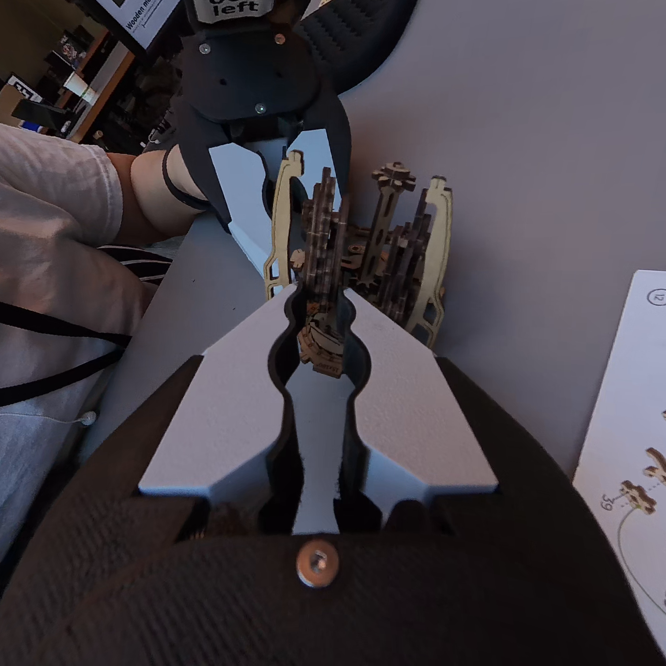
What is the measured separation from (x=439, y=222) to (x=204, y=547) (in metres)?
0.121

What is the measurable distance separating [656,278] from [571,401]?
5.2 cm

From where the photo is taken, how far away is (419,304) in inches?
5.45

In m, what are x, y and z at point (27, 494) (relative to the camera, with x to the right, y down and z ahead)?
(-0.237, 0.124, 0.277)

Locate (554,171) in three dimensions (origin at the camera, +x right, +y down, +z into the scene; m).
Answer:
(0.101, -0.075, 0.162)

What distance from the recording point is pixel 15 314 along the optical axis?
10.67 inches

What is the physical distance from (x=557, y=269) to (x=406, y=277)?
63 mm

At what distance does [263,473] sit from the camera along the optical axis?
0.231 ft

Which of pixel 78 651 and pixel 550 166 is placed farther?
pixel 550 166

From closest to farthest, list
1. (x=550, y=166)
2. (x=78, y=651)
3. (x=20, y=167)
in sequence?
1. (x=78, y=651)
2. (x=550, y=166)
3. (x=20, y=167)

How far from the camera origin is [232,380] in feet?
0.286

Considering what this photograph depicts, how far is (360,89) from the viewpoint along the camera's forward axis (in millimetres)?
283

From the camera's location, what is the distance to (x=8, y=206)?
11.21 inches

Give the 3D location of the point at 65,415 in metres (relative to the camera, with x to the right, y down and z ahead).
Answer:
(-0.227, 0.068, 0.299)

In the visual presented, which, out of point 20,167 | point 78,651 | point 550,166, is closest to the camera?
point 78,651

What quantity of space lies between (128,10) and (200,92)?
80.6cm

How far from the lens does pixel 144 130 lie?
348.9 cm

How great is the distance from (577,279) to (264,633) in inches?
5.96

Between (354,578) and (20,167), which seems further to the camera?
(20,167)

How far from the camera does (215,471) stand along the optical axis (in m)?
0.067

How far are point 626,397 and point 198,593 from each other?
5.22 inches

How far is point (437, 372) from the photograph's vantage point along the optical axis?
91 millimetres
